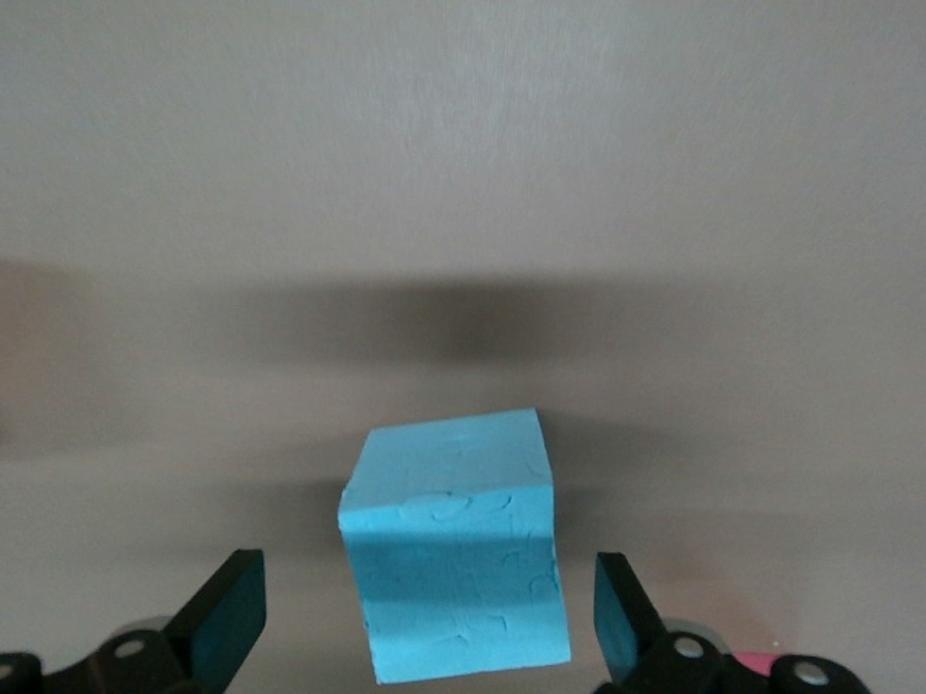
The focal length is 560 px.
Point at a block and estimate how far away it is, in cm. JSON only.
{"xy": [444, 513], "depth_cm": 15.1}
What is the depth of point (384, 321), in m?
0.199
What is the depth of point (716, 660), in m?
0.101
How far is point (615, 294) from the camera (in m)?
0.195
